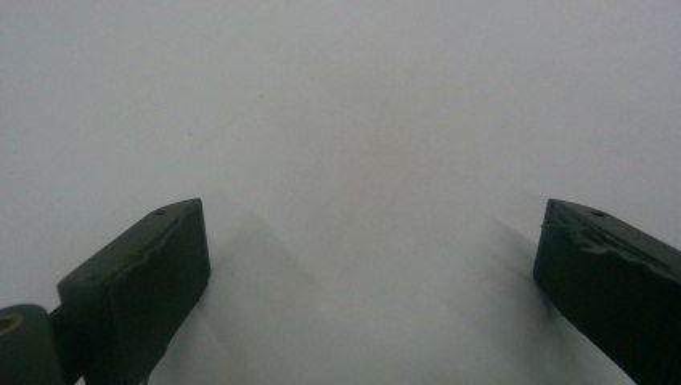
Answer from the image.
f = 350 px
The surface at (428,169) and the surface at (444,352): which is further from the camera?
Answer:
surface at (428,169)
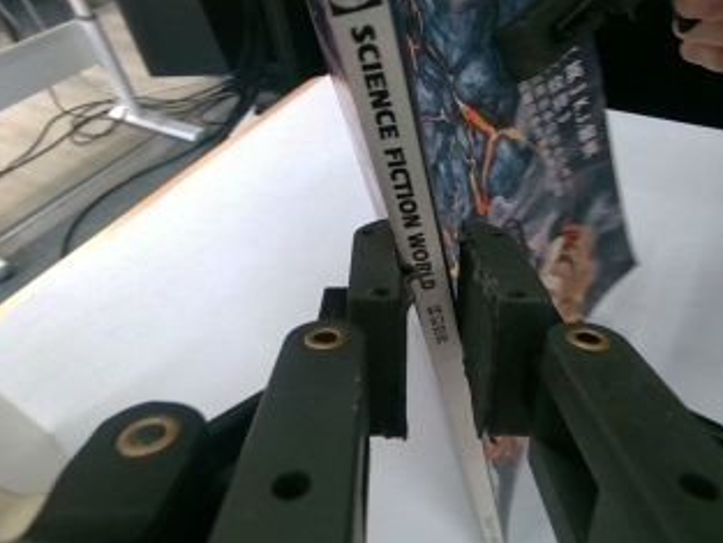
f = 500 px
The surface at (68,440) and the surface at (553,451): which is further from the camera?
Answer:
surface at (68,440)
